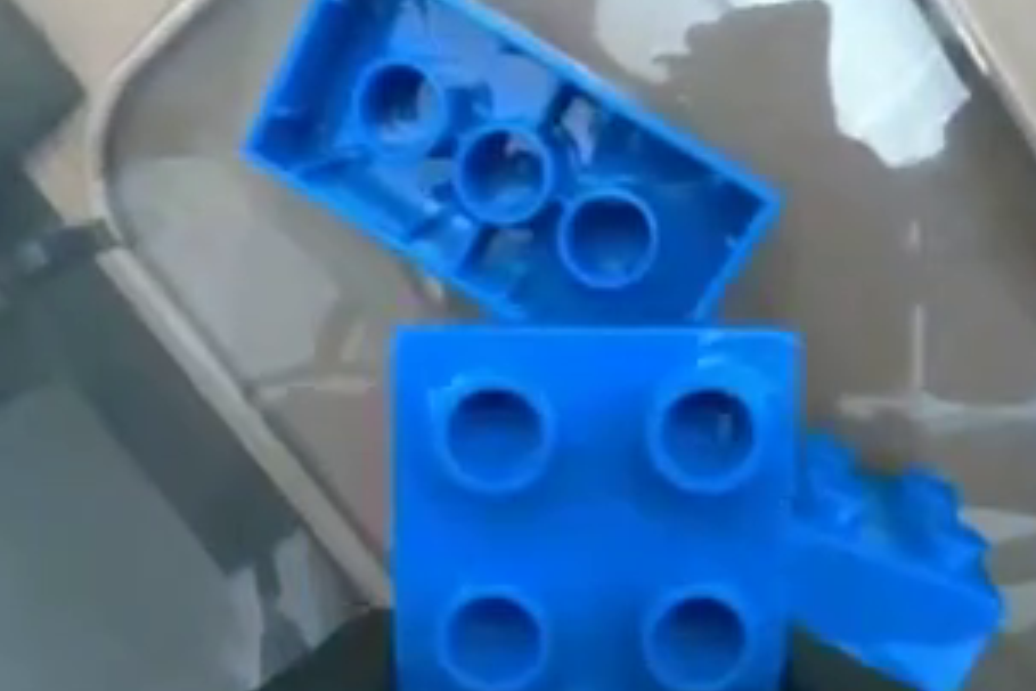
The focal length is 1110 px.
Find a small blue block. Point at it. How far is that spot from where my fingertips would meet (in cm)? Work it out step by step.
Where the fingertips would meet: at (587, 650), depth ≈ 10.9 cm
Small blue block: at (459, 141), depth ≈ 14.7 cm
Forward = object depth - fingertip depth = 14.7 - 10.9 = 3.8 cm
Right of the fingertips ≈ -1.3 cm
Down from the fingertips ≈ -6.1 cm
Distance = √(forward² + right² + down²) = √(3.8² + (-1.3)² + (-6.1)²) = 7.3 cm
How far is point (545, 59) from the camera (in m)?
0.142
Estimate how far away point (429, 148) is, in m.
0.148
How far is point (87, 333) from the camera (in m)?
0.188
